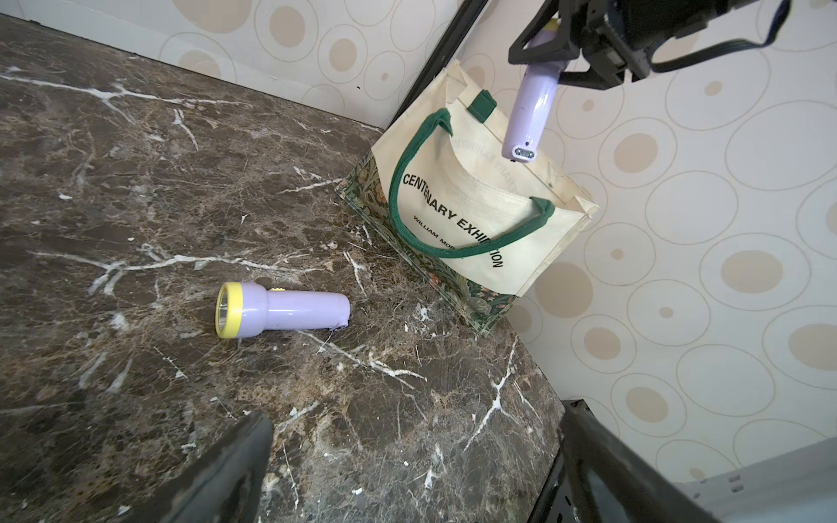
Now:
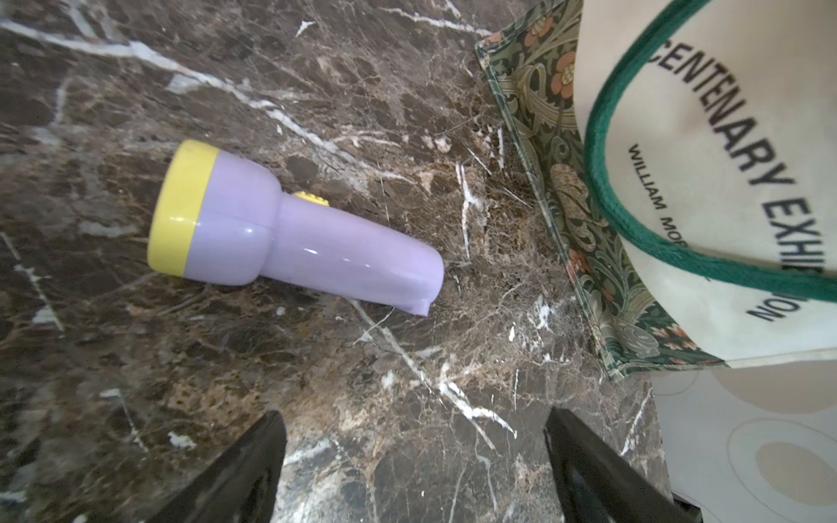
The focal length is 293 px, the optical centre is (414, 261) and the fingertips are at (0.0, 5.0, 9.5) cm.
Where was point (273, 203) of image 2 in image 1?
[265, 295]
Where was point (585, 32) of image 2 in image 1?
[380, 175]
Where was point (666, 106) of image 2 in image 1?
[416, 198]
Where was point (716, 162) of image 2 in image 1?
[437, 214]
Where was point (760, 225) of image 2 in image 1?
[462, 231]
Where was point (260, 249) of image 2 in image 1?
[263, 317]
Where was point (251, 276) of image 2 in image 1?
[262, 327]
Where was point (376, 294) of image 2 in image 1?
[319, 321]
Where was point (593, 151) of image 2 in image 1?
[396, 225]
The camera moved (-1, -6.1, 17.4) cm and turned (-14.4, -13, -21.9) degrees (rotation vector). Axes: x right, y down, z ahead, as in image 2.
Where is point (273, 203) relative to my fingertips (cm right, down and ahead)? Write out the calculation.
In image 1: (265, 295)
Lens distortion: small
Without the rotation = (265, 295) rotated by (14.4, 13, 21.9) degrees = (349, 180)
Disparity in x = 349 - 273 = 76 px
Pixels from centre = 349 - 414 = -65 px
Depth = (focal length × move right - pixels from centre × move ahead) / disparity = (293 × (-1) - (-65) × 17.4) / 76 = (-293 - (-1131)) / 76 = 838 / 76 = 11.0 cm
Right of the camera ≈ -5.3 cm
Down from the camera ≈ -2.0 cm
From the fingertips = (right, down, depth) - fingertips = (-5.3, -2.0, 11.0) - (0.0, 5.0, 9.5) = (-5.3, -7.0, 1.5) cm
Between the fingers? no
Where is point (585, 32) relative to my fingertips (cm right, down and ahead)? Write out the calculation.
In image 1: (380, 175)
Lens distortion: small
Without the rotation = (380, 175) rotated by (14.4, 13, 21.9) degrees = (500, 92)
Disparity in x = 500 - 585 = -85 px
Pixels from centre = 500 - 414 = 86 px
Depth = (focal length × move right - pixels from centre × move ahead) / disparity = (293 × (-1) - 86 × 17.4) / (-85) = (-293 - 1496.4) / (-85) = -1789.4 / (-85) = 21.1 cm
Right of the camera ≈ 12.3 cm
Down from the camera ≈ -15.4 cm
From the fingertips = (right, down, depth) - fingertips = (12.3, -15.4, 21.1) - (0.0, 5.0, 9.5) = (12.3, -20.4, 11.6) cm
Between the fingers? no
